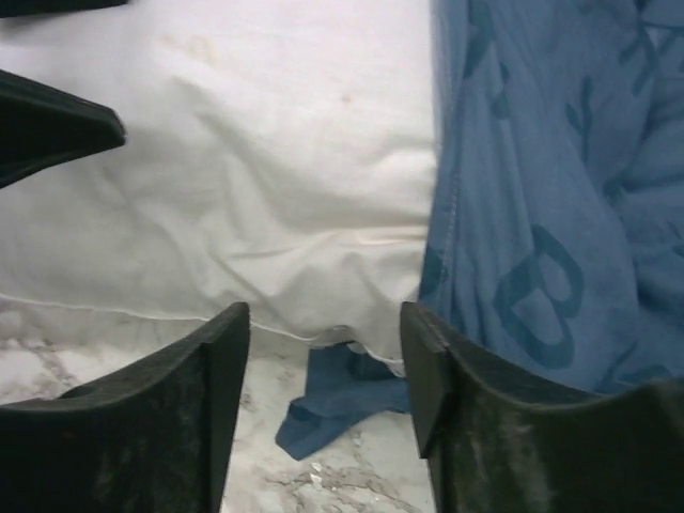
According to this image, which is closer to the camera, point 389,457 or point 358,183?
point 358,183

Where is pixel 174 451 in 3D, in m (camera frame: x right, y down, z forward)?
(-0.032, 0.036, 0.079)

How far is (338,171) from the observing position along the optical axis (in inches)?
7.22

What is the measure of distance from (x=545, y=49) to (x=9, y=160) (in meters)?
0.229

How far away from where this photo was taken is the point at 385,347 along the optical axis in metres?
0.206

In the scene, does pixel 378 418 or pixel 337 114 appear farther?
pixel 378 418

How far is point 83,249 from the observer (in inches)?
8.70

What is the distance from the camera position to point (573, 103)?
21.8 cm

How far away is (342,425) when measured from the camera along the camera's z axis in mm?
326

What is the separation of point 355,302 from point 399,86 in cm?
9.7

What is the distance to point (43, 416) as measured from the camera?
4.4 cm

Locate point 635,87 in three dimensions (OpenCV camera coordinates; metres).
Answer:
(0.191, -0.113, 0.273)

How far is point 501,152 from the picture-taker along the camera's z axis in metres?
0.175

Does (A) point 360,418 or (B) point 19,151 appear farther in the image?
(A) point 360,418

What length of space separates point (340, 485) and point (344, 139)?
26.3 cm

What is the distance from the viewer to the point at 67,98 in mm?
134

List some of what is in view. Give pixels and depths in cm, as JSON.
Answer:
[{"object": "pillowcase", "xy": [556, 160], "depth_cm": 18.7}, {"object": "pillow", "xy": [268, 160], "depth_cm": 18.8}]

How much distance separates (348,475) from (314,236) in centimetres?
21.6
